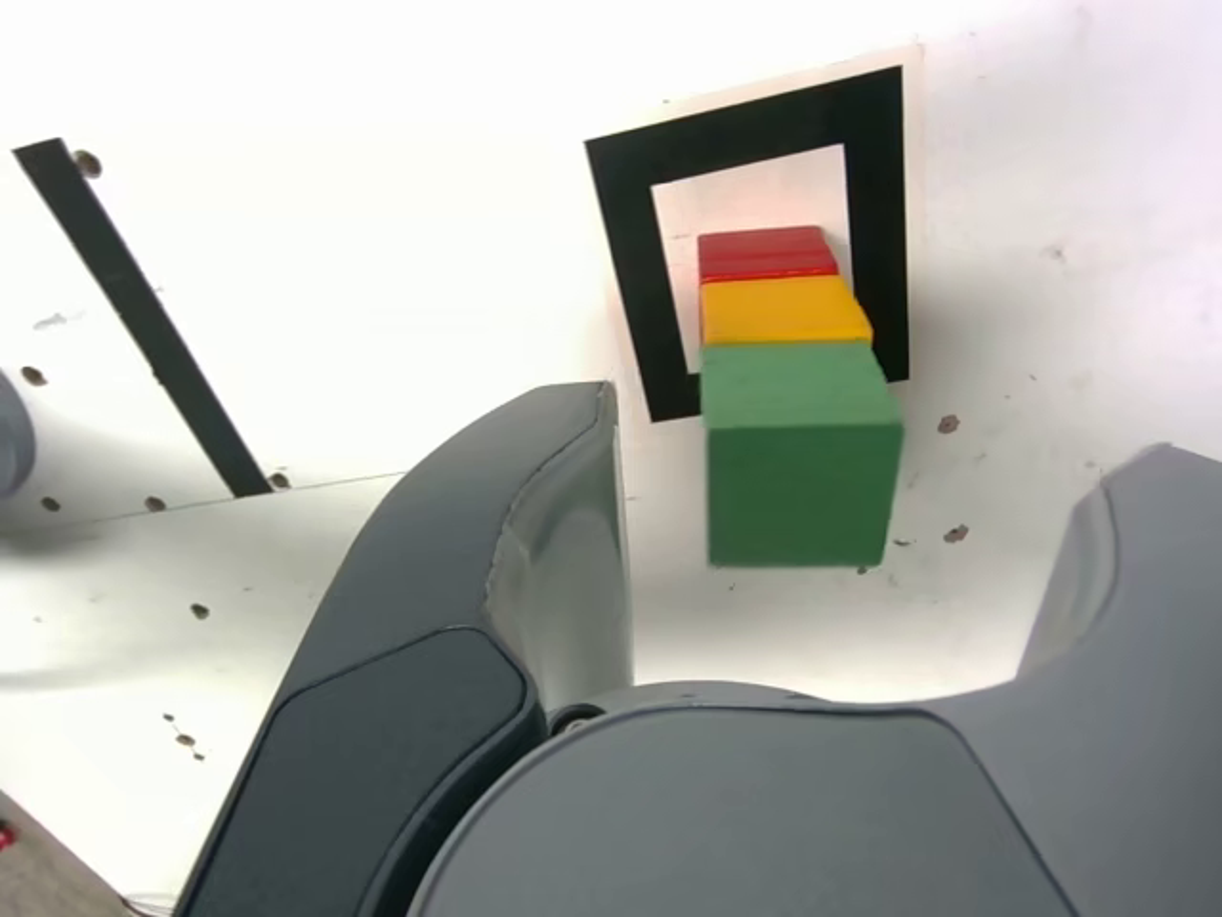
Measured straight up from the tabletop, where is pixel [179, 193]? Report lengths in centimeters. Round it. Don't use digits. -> Zero centimetres
